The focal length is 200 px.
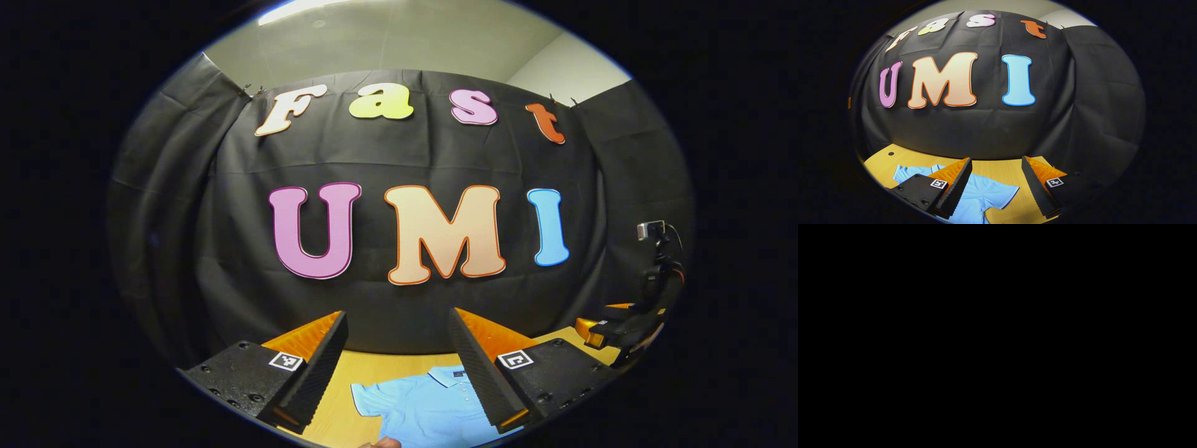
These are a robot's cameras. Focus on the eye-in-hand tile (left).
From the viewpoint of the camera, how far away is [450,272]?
20.25 inches

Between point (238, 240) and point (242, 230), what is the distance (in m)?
0.04

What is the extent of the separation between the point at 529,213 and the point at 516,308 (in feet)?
1.11

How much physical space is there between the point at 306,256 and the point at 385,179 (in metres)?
0.34

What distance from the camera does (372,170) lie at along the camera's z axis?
57.8 cm

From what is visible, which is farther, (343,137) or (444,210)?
(343,137)

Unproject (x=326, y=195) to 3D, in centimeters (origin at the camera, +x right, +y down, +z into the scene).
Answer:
(-21.1, -10.2, 54.6)

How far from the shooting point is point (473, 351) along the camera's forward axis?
3.25 inches

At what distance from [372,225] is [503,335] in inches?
18.82

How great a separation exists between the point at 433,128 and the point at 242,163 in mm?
782

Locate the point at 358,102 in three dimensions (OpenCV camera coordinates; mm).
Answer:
(-164, -575, 655)

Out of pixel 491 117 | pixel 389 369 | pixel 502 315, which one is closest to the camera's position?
pixel 389 369

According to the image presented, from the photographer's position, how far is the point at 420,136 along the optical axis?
61.0 centimetres

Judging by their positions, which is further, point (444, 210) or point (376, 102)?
point (376, 102)

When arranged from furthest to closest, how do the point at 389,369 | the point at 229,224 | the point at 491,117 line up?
the point at 491,117
the point at 229,224
the point at 389,369

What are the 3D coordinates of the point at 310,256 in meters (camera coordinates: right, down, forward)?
(-0.253, 0.098, 0.528)

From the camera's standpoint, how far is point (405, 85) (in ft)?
2.22

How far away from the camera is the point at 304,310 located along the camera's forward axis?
519mm

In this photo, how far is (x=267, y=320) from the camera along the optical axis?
1.678 ft

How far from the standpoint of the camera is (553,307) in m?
0.47

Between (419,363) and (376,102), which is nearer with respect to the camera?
(419,363)

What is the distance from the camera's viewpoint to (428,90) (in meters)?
0.67

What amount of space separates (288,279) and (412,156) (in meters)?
0.58
